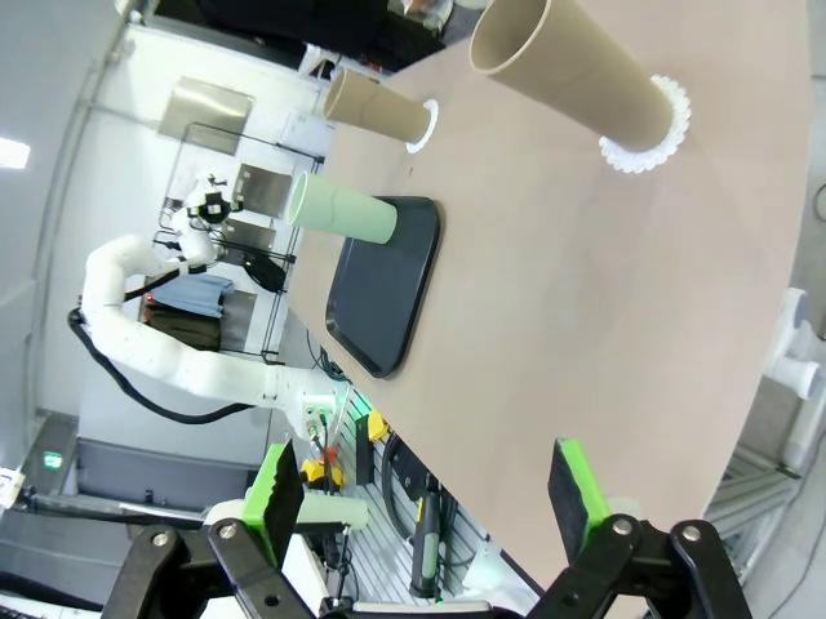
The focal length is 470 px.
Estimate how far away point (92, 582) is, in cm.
240.5
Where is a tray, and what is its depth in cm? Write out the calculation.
Pixel: (389, 289)
Edges: (357, 360), (405, 196)
Size in pixels = sqrt((405 - 357)**2 + (360 - 196)**2) = 171 px
Actual size ~ 26.4 cm
Distance = focal length * actual size / size in pixels = 470 * 26.4 / 171 = 72.6 cm
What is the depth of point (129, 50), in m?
3.204
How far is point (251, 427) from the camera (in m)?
4.690
